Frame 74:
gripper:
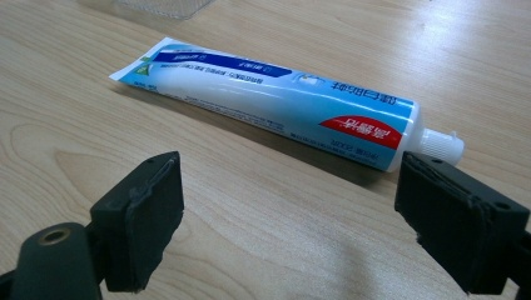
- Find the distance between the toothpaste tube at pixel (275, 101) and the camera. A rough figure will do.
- about 6 inches
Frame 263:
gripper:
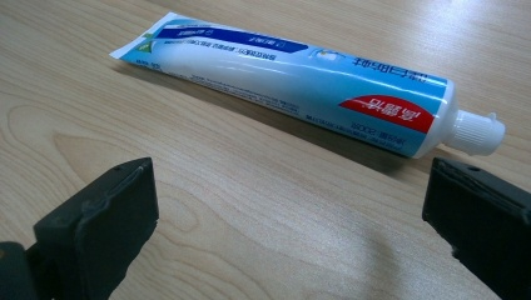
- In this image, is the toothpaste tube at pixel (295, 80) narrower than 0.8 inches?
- no
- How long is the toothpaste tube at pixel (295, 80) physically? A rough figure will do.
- about 8 inches
